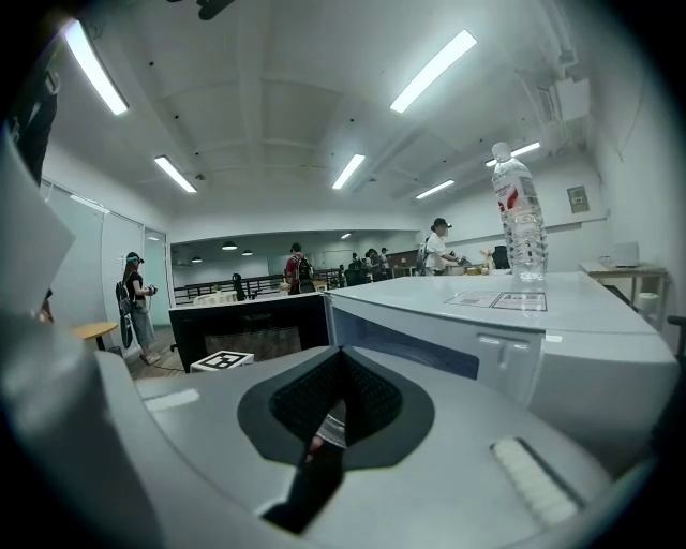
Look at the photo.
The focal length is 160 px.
<question>What's the distance to pixel (337, 360) from the camera position? A rough figure will do. Spell it out.</question>
<answer>ten centimetres</answer>
<question>Taking depth into account, what's the distance between pixel (412, 307) and the open door at (252, 327)? A rough figure will do. Spell it out.</question>
<answer>thirty centimetres</answer>
<question>How much distance separates the camera from the open door at (252, 327)? A rough figure will do. Spell it out.</question>
<answer>thirty centimetres</answer>
<question>Is pixel (331, 341) further back in the scene than pixel (419, 318)? Return a boolean.</question>
<answer>true</answer>
<question>What's the depth of pixel (412, 307) in this frame? A rough figure will do. Spell it out.</question>
<answer>sixteen centimetres</answer>
<question>I want to know how far pixel (314, 255) is from the camera. A rough figure will do. Spell it out.</question>
<answer>four hundred eighty centimetres</answer>
<question>How far do you reckon pixel (337, 360) is from pixel (433, 161)? A rough figure will do. Spell it out.</question>
<answer>four hundred ninety-eight centimetres</answer>
